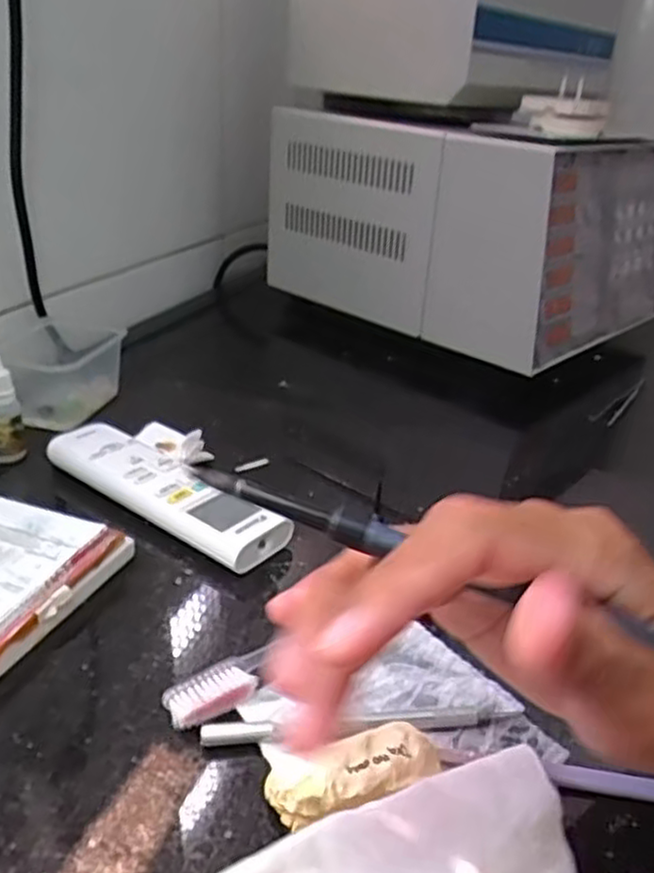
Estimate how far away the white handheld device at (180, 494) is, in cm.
44.5
